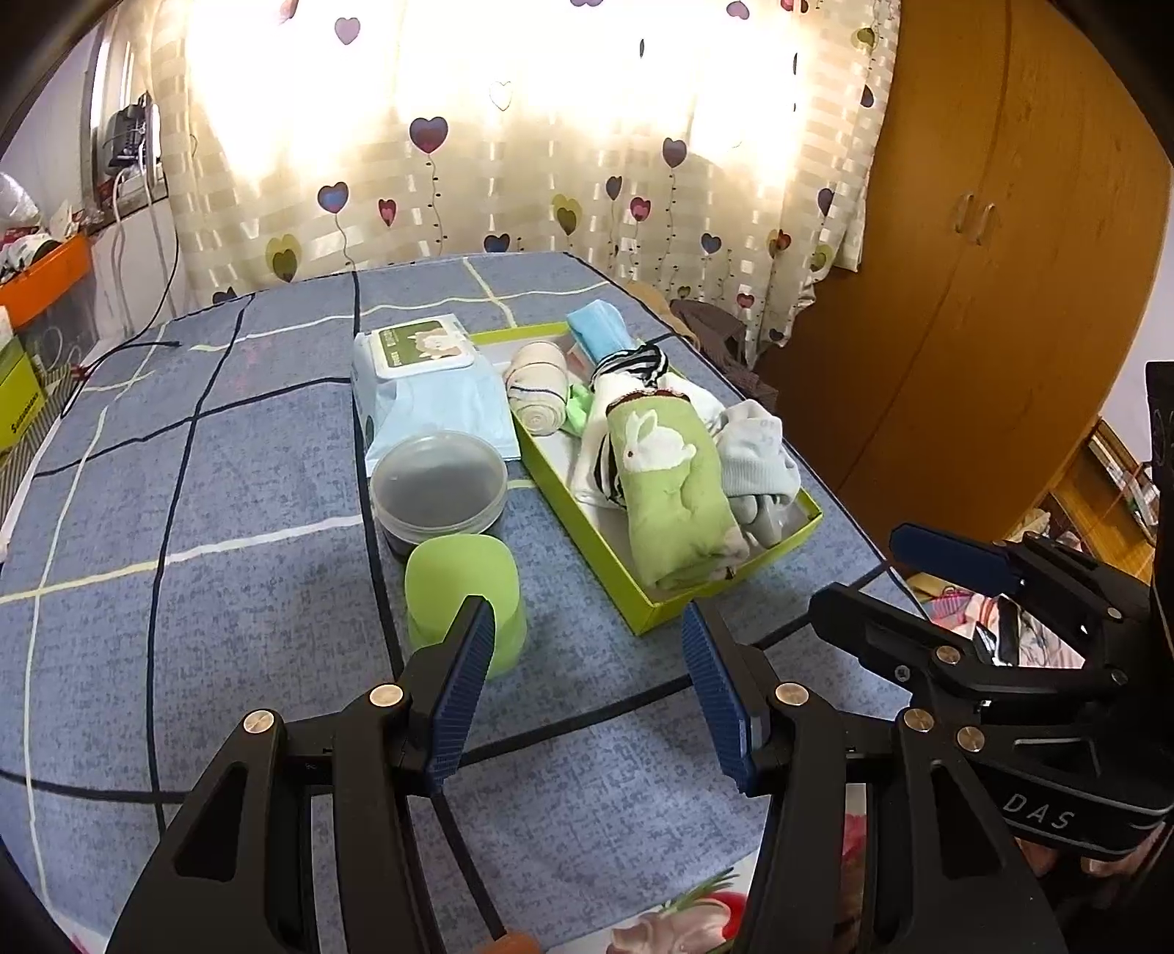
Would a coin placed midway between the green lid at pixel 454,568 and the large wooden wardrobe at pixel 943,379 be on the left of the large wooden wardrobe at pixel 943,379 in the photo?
yes

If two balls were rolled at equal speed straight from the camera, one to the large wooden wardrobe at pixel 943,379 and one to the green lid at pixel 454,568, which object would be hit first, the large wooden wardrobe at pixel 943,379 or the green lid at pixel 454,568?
the green lid

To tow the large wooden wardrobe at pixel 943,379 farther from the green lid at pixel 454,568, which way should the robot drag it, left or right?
right

